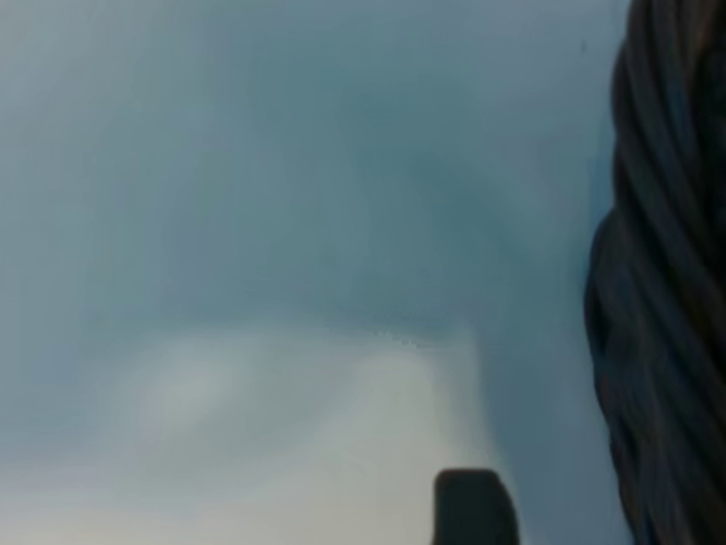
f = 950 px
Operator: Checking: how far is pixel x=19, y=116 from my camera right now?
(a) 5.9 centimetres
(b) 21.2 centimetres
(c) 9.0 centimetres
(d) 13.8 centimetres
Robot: b
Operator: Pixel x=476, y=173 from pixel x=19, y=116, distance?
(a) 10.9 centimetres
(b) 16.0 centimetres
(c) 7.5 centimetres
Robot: a
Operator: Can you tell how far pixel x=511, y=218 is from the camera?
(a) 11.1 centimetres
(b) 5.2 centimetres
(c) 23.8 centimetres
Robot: c
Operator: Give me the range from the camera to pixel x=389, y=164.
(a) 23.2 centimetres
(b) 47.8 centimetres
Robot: a
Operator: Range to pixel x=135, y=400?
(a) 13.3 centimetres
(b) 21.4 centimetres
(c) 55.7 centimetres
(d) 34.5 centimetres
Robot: b
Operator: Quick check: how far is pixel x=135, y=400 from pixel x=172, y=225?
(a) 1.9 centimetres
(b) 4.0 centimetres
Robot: b
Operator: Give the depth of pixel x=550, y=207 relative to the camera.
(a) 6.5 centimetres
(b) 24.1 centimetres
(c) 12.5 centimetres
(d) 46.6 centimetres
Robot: b
